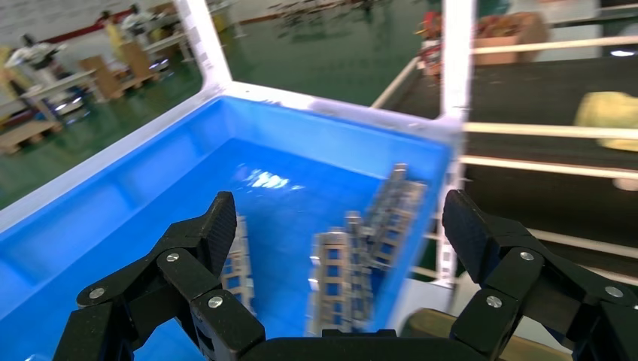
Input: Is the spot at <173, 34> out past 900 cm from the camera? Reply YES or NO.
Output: NO.
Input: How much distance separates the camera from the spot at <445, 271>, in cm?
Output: 70.0 cm.
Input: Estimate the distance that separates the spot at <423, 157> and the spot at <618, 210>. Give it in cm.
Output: 116.4 cm.
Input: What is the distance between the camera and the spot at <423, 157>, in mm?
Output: 399 mm.
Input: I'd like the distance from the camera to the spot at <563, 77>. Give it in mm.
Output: 1228 mm.
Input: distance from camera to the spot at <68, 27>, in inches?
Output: 153.5 in.
